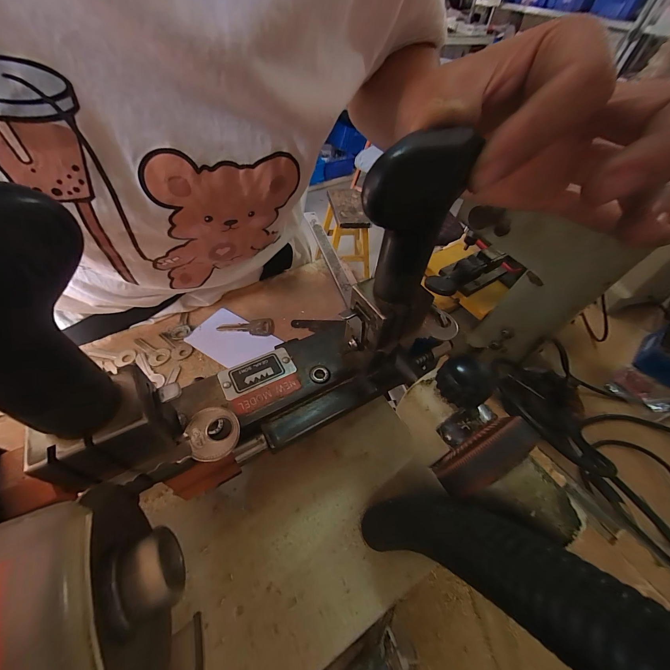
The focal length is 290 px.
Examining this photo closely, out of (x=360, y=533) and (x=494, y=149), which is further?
(x=360, y=533)

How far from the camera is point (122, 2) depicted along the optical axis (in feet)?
0.326

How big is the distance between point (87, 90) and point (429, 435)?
201mm

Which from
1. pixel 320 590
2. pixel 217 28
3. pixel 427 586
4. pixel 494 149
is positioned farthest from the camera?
pixel 427 586

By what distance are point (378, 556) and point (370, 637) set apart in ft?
0.131

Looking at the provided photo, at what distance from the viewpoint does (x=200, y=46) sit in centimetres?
11.5

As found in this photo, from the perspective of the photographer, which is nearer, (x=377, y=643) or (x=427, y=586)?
(x=377, y=643)

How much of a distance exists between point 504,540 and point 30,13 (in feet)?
0.757

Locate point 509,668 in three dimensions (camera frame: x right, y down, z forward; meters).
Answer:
(0.100, 0.192, 0.164)

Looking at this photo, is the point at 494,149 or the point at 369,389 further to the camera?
the point at 369,389

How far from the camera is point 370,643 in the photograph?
14.5cm

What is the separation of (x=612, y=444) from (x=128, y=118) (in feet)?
2.036

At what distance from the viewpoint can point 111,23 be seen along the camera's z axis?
103 mm

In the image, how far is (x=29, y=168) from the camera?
0.123 metres

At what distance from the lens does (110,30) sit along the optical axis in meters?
0.106

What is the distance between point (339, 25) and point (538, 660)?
37.7 centimetres

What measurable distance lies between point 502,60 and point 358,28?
0.107m

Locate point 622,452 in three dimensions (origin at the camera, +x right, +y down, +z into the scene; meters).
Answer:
(0.405, 0.167, 0.404)

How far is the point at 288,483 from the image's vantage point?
168mm

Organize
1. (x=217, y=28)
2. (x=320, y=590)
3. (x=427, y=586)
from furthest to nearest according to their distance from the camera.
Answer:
1. (x=427, y=586)
2. (x=320, y=590)
3. (x=217, y=28)

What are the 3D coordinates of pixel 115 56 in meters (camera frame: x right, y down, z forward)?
(-0.088, -0.112, 0.116)

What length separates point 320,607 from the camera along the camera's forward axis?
5.39 inches

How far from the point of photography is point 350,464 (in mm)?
179
